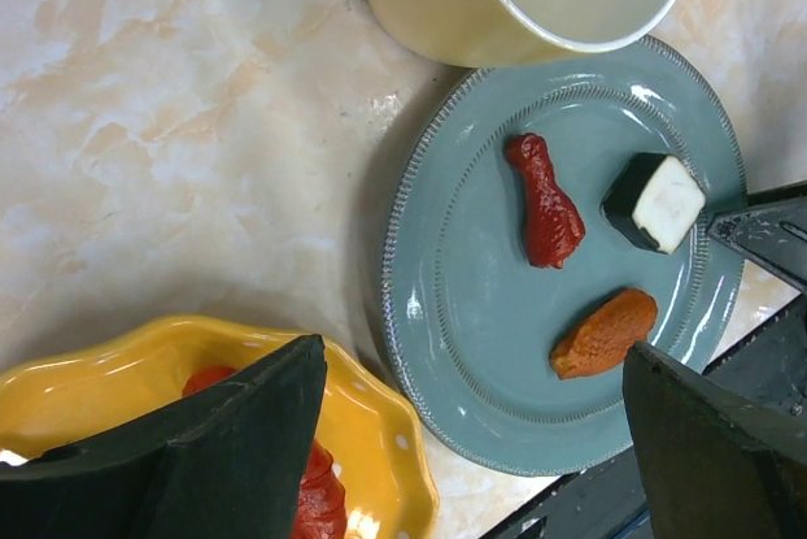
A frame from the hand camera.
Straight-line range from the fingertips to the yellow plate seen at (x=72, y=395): 141 millimeters.
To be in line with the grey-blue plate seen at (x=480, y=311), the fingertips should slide 6 millimeters right.
